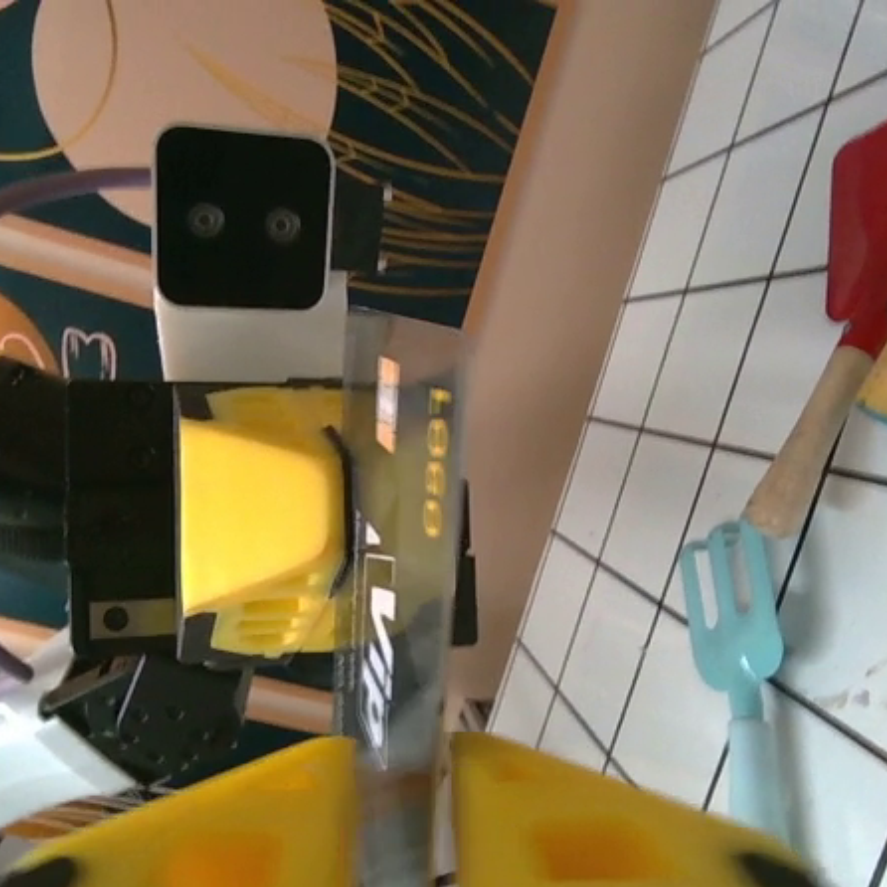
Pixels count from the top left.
Operator: A shout from the camera bounces off each object. Which of the red toy shovel at (878, 219) or the card at (400, 577) sends its echo back slower?
(A) the red toy shovel
(B) the card
Robot: A
Operator: Towing the red toy shovel at (878, 219) and the card at (400, 577) away from the lens together, is the card at (400, 577) the trailing one?
(A) no
(B) yes
Robot: B
Operator: Which way would a fan aimed from the red toy shovel at (878, 219) at the card at (400, 577) push the air, left or right as seen by the camera?
(A) right
(B) left
Robot: B
Operator: Suppose I mirror this picture across its vertical axis. Would the red toy shovel at (878, 219) then appear on the left or right?
(A) right
(B) left
Robot: B
